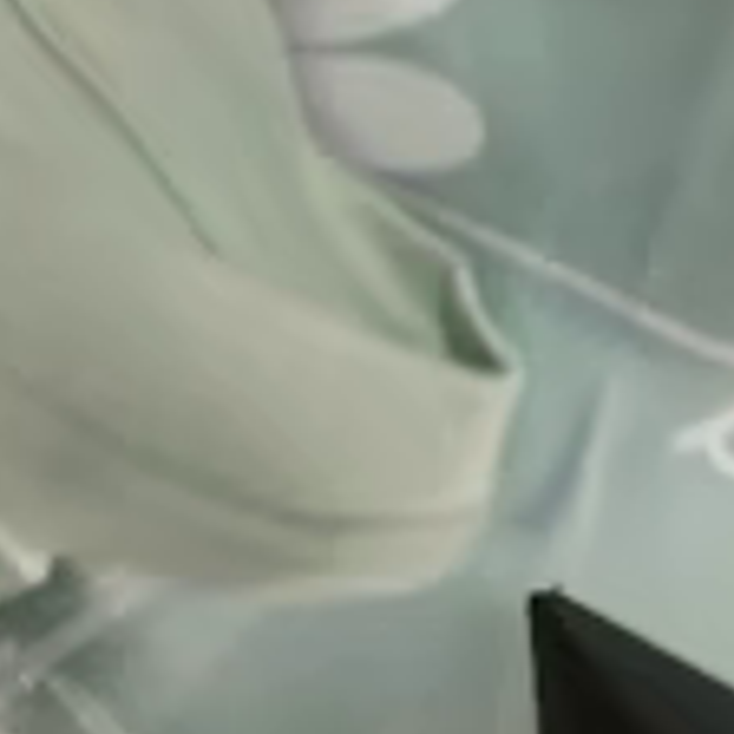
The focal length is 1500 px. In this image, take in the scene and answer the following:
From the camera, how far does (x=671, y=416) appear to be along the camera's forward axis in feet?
0.619

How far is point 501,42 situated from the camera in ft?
0.567

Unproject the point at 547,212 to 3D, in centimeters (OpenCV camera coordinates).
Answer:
(2.1, -1.8, 18.2)

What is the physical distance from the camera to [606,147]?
174mm

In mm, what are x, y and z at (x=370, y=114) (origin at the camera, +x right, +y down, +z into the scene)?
(0, -31, 184)

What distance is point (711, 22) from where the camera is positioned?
162mm

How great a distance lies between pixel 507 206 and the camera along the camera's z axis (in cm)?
18.4

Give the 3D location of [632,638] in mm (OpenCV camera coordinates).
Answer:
(31, 32, 181)

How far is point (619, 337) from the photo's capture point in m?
0.187

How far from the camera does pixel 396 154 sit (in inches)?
7.30

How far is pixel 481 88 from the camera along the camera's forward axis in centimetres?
17.7

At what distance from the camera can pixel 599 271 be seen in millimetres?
183
